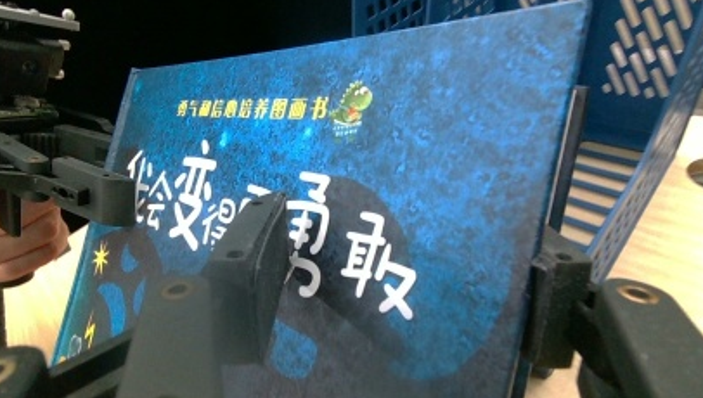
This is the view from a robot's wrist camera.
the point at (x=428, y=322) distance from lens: 0.08 metres
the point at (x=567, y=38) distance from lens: 0.07 metres
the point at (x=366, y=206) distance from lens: 0.09 metres
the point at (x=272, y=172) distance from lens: 0.12 metres
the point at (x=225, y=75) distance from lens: 0.16 metres
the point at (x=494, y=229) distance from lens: 0.08 metres
